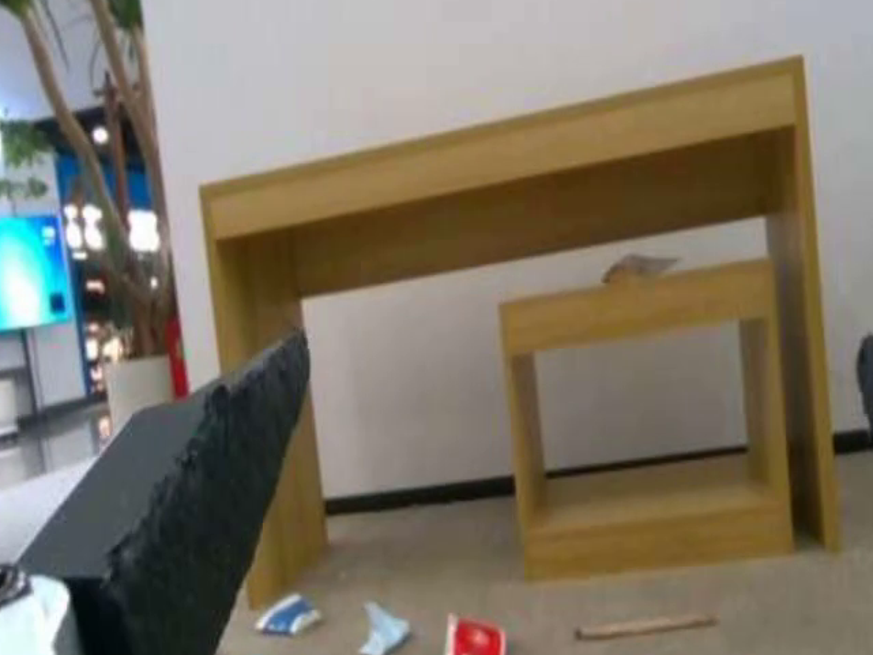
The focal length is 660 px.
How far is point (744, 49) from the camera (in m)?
1.937
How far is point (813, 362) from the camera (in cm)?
133.8
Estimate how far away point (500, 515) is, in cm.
194.0
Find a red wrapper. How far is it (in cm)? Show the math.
Location: (477, 643)
Edges: (445, 645), (505, 651)
Apparent size = sqrt((505 - 445)^2 + (651 - 645)^2) = 60 px
Real size ≈ 10.5 cm
Depth = focal length * real size / apparent size = 660 * 10.5 / 60 = 115.5 cm
